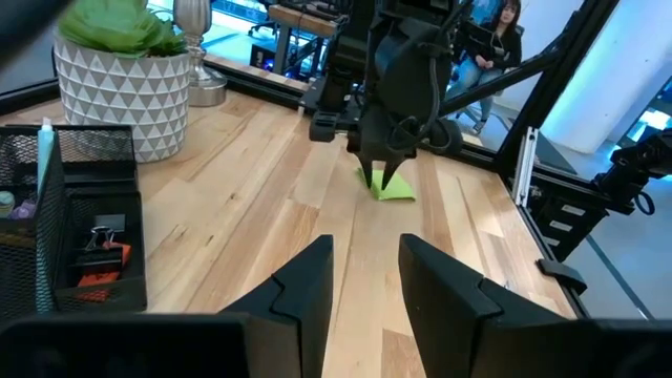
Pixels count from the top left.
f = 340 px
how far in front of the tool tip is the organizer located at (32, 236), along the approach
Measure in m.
0.071 m
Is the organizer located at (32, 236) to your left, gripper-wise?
yep
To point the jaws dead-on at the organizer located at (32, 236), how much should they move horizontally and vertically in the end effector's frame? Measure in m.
left by 0.182 m and down by 0.033 m
